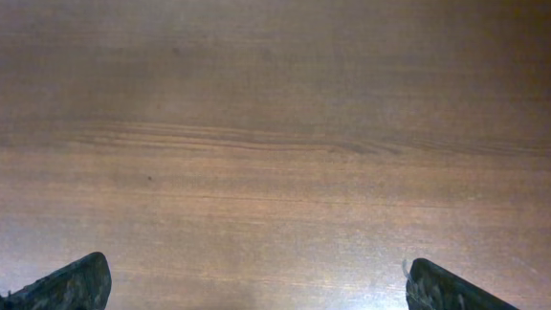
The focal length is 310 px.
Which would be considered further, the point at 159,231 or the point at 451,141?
the point at 451,141

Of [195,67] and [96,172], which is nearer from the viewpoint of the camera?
[96,172]

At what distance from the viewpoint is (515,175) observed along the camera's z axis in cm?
45.2

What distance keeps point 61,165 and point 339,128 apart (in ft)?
1.334

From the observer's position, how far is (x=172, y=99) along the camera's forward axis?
1.523ft

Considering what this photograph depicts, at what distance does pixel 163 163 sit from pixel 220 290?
7.54 inches

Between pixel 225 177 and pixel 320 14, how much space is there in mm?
308

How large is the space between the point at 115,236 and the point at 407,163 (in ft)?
1.380

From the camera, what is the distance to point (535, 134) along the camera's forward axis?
46.9 cm

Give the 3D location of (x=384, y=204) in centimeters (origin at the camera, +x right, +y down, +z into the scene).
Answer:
(14.9, 6.8, 43.5)

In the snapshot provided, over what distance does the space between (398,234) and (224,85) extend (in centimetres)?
32.8

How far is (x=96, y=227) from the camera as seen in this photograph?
412 mm

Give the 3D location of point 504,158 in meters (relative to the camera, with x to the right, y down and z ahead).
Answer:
(0.329, 0.005, 0.458)

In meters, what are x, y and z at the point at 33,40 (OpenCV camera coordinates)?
(-0.394, -0.186, 0.483)

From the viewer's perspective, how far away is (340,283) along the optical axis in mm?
406

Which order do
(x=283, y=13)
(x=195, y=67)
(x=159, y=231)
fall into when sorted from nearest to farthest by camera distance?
(x=159, y=231)
(x=195, y=67)
(x=283, y=13)

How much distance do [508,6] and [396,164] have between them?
343mm

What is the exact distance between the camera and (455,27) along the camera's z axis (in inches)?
20.25

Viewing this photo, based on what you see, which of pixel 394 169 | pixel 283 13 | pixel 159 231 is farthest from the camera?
pixel 283 13

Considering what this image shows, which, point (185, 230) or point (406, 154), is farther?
point (406, 154)

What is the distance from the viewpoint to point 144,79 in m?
0.471

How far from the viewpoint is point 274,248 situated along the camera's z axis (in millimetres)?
414

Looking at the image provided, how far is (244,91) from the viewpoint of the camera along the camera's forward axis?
47.2 centimetres
